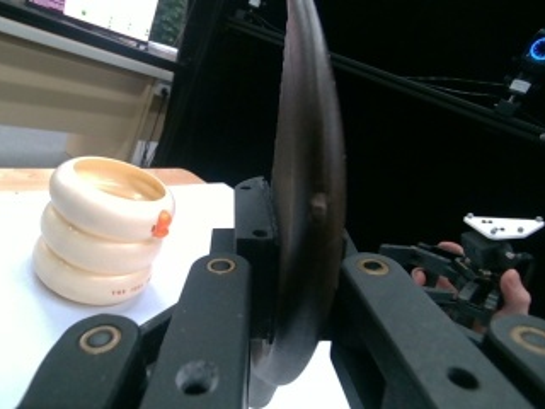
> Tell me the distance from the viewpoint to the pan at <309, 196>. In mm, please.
67 mm.
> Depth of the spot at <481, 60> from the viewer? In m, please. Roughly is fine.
1.14 m.
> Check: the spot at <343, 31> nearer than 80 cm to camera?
Nope.
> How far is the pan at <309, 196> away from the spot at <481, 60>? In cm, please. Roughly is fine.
130 cm.
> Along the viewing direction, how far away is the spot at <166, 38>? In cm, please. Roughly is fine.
211 cm.
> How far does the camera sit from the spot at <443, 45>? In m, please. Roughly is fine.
1.18 m.
